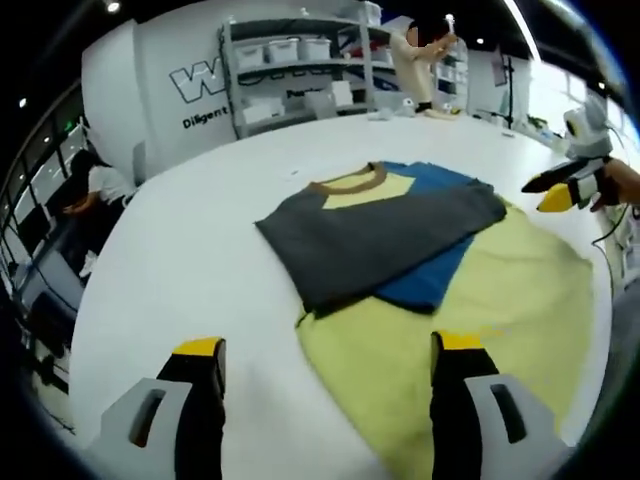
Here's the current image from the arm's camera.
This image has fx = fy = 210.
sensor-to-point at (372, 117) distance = 84.0 cm
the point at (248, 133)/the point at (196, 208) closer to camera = The point at (196, 208)
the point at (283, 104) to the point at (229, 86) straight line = 73.0 cm
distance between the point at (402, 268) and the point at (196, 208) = 34.8 cm
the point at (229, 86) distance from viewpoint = 174.1 cm
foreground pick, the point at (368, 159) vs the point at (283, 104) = The point at (368, 159)
